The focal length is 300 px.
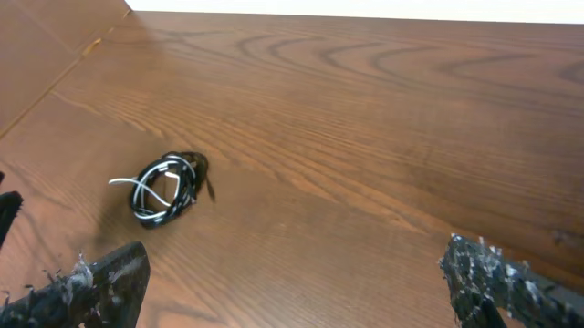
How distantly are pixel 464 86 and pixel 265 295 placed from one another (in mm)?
365

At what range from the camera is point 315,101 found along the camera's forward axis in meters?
0.46

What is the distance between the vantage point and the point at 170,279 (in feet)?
1.25

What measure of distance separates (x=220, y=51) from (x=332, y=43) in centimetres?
24.0

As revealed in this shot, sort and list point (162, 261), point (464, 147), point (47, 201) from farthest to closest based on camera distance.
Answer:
point (47, 201), point (162, 261), point (464, 147)

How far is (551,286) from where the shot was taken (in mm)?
62

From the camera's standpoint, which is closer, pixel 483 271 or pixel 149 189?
pixel 483 271

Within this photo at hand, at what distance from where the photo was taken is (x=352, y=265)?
320 mm

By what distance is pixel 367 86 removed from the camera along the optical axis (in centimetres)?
43.9

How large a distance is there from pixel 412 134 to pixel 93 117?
645 millimetres

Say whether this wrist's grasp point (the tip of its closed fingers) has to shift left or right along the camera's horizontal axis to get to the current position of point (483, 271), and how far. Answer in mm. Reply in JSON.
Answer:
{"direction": "right", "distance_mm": 51}

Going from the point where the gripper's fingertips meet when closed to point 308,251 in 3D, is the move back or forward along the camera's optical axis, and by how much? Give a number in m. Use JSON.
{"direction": "forward", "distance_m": 0.249}

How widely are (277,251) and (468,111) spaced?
0.29 meters

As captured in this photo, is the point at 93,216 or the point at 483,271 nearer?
the point at 483,271

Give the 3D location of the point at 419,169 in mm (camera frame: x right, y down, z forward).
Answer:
(155, 7, 352)

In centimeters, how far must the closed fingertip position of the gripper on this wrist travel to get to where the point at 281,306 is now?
25.8

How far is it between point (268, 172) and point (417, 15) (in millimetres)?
343

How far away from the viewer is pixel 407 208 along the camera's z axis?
0.33 meters

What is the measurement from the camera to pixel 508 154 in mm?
327

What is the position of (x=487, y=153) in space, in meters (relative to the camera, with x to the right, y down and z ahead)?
(0.226, -0.011, 0.335)

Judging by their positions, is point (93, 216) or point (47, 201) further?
point (47, 201)

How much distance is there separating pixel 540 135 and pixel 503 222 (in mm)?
116

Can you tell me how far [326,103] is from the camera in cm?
44.8

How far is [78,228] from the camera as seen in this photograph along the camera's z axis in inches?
19.04

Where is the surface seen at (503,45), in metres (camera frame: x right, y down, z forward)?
(0.293, -0.161, 0.400)

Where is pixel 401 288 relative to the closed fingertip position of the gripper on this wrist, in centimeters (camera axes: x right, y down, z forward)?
(11.2, 9.1, 20.0)

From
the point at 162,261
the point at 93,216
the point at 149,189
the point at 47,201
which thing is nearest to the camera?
the point at 162,261
